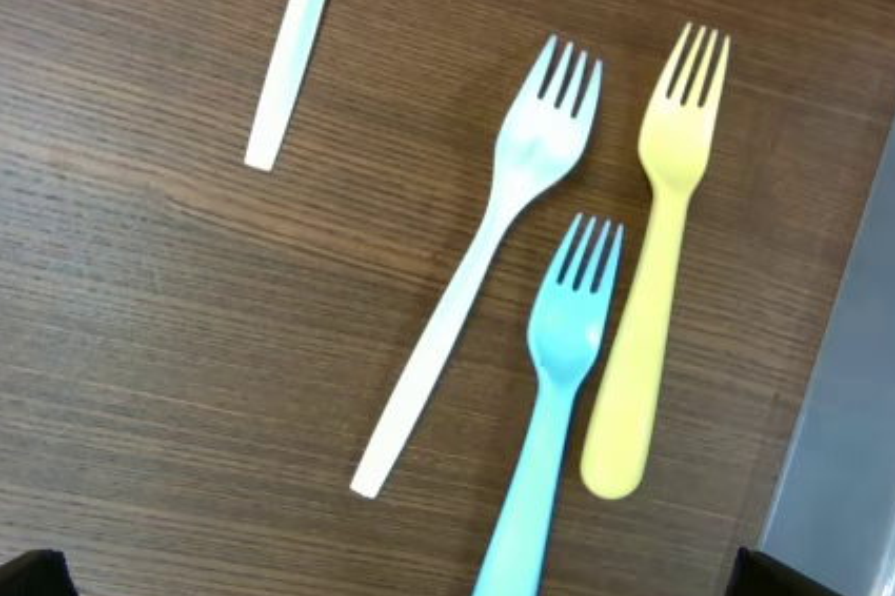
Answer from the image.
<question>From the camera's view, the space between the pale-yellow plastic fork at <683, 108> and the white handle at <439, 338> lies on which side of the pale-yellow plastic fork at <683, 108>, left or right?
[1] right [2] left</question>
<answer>2</answer>
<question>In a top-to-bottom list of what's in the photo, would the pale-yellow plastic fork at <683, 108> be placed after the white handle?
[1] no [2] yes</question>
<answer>1</answer>
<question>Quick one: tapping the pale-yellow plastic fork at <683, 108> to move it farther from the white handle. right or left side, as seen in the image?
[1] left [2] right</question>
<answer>1</answer>
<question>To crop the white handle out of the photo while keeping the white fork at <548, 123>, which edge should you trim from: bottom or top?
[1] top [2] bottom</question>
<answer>2</answer>
